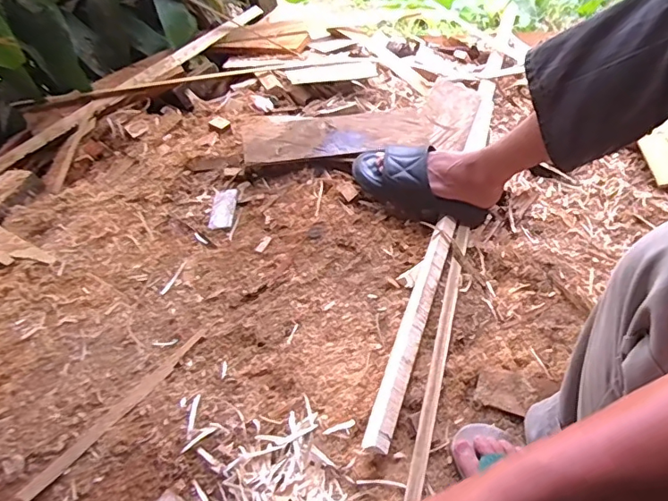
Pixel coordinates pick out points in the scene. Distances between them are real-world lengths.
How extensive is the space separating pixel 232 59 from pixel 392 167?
2.248 feet

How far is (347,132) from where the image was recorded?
104.8 centimetres

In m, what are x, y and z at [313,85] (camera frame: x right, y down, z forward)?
(-0.046, -0.388, 1.184)

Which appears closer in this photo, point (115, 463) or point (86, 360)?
point (115, 463)

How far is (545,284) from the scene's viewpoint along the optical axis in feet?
2.76

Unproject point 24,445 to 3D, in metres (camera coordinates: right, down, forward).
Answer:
(-0.440, 0.279, 0.755)

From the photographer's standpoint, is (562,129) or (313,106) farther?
(313,106)

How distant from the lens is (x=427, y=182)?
2.949ft

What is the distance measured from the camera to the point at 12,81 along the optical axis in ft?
3.54

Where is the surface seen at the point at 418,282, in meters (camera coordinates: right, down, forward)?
(0.144, 0.054, 0.845)

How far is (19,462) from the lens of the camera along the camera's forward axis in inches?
29.30

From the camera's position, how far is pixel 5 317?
34.28 inches

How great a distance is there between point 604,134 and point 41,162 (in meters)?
1.13

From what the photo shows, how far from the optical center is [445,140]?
1.07 meters

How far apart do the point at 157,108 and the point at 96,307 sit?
22.32 inches

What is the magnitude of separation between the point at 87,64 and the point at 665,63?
116.3cm

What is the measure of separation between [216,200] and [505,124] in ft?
2.29

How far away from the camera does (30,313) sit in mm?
879

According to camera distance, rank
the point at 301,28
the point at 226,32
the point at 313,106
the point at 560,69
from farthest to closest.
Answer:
the point at 301,28 > the point at 226,32 > the point at 313,106 > the point at 560,69

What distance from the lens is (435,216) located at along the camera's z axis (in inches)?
37.37

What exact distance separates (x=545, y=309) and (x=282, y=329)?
0.44 m

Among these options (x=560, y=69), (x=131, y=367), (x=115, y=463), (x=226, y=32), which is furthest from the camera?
(x=226, y=32)

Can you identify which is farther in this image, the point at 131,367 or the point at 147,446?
the point at 131,367
